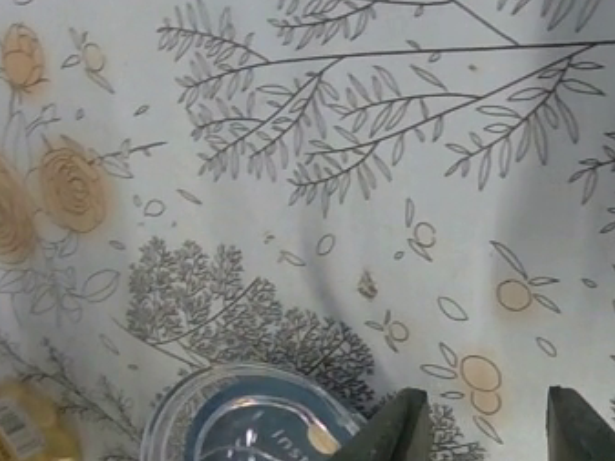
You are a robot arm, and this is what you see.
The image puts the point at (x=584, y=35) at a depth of 157 millimeters.
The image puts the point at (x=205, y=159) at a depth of 228 millimeters.
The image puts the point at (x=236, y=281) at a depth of 234 millimeters.
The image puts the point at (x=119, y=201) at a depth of 253 millimeters.
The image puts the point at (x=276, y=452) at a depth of 242 millimeters.
